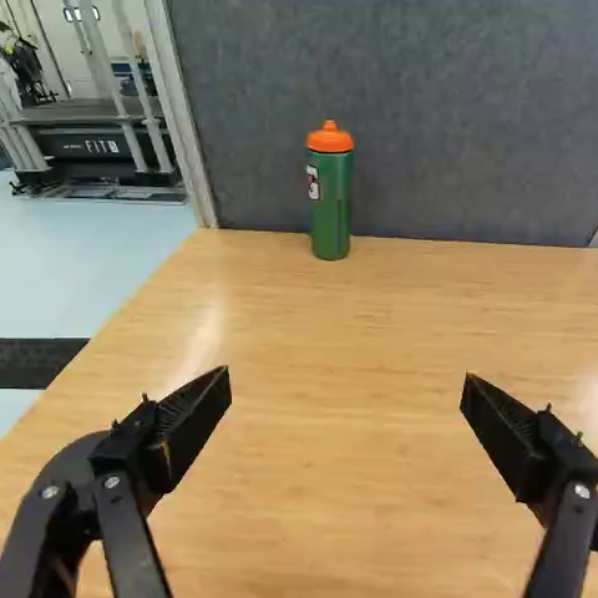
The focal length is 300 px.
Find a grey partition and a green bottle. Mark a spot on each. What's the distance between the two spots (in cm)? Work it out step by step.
Grey partition: at (459, 125), depth: about 52.3 cm
Green bottle: at (329, 206), depth: about 49.4 cm
Gap across the image: about 27.5 cm
Depth gap = 52.3 - 49.4 = 2.9 cm
Total distance = sqrt(gap across the image^2 + depth gap^2) = sqrt(27.5^2 + 2.9^2) = 27.7 cm
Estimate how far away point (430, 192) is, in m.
0.600
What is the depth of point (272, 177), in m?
0.595
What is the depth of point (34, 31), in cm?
466.2
